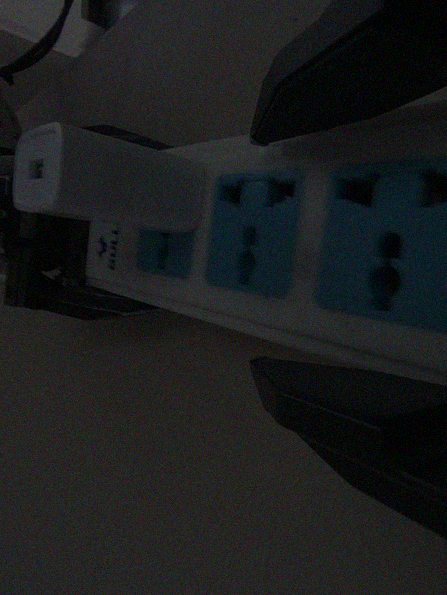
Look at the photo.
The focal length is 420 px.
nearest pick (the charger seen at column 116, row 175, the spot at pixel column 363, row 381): The spot at pixel column 363, row 381.
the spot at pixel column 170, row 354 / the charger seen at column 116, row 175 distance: 106 millimetres.
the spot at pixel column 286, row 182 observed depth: 110 millimetres.
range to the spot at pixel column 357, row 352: 94 millimetres.
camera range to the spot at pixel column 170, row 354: 201 millimetres.
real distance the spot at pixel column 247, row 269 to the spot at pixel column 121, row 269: 70 millimetres.
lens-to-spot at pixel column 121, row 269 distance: 173 millimetres.
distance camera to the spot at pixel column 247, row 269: 123 millimetres.
